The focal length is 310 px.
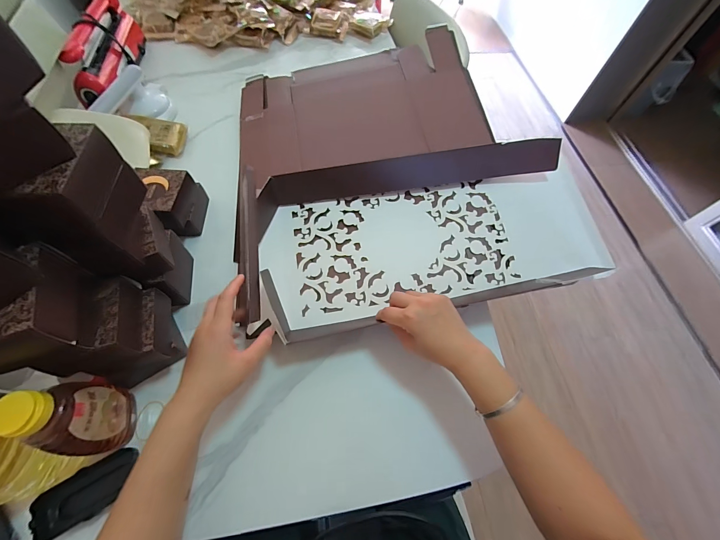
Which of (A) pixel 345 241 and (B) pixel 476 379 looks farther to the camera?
(A) pixel 345 241

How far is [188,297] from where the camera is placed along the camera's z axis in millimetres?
503

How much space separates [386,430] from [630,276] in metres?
1.54

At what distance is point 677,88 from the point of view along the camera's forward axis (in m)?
1.72

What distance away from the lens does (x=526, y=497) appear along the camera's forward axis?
1.042 feet

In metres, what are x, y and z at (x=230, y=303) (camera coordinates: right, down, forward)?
(-0.159, 0.041, 0.379)

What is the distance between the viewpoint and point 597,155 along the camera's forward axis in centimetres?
171.5

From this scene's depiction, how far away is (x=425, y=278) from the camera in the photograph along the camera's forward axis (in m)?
0.50

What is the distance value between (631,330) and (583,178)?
75.7 centimetres

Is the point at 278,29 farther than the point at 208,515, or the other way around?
the point at 278,29

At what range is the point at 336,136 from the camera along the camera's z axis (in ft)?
2.12

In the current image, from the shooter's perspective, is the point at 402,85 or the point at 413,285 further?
the point at 402,85

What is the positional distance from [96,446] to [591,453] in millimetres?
1356

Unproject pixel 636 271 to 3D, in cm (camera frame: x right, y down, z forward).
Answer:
(124.6, 0.5, 139.4)

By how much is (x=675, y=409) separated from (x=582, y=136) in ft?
4.75

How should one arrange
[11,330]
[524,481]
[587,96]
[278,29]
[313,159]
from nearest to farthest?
[11,330] → [524,481] → [313,159] → [278,29] → [587,96]

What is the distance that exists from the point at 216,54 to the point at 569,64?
207.6 cm

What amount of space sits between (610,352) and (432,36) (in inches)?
50.29

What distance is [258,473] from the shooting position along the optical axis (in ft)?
1.32

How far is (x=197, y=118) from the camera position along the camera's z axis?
2.272 ft

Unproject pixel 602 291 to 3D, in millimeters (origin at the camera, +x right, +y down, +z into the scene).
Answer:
(1050, 94, 1336)

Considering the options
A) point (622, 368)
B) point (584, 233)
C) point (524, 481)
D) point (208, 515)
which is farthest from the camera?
point (622, 368)

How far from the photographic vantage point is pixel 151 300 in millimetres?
407
